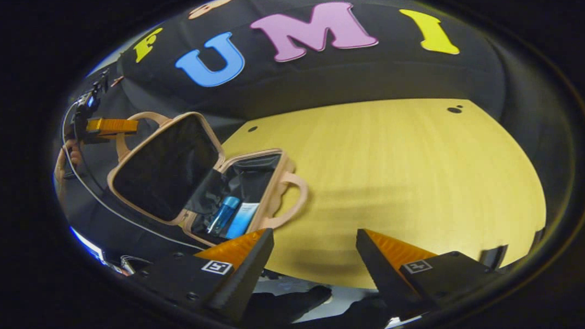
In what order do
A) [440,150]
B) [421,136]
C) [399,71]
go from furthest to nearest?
[399,71] → [421,136] → [440,150]

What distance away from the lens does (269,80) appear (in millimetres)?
629

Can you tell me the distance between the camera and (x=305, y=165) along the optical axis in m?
0.431

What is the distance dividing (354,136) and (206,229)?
502 mm

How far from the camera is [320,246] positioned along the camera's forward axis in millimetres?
252

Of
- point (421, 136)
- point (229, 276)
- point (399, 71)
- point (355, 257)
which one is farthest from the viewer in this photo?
point (399, 71)

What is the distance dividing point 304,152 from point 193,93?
73.5 centimetres

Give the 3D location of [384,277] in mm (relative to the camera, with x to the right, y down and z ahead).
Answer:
(55, 79, 64)

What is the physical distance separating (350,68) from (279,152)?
0.464 meters

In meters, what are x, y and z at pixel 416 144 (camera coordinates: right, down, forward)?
(0.307, -0.066, 0.325)

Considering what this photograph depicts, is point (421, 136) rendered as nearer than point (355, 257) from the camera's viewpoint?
No

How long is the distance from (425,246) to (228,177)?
518mm

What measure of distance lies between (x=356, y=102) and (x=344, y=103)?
0.180 ft

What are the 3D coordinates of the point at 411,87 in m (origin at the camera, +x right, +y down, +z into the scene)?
(0.463, -0.375, 0.450)

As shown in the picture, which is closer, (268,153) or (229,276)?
(229,276)

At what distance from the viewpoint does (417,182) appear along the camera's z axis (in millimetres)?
254

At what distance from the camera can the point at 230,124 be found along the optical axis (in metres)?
0.862

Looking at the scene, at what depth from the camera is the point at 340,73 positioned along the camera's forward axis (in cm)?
52.5

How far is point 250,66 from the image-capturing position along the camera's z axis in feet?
1.841

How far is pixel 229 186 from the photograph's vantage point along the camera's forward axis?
1.516ft

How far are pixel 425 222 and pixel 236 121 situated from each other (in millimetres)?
952

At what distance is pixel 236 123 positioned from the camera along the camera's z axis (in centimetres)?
87.9

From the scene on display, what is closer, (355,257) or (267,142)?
(355,257)
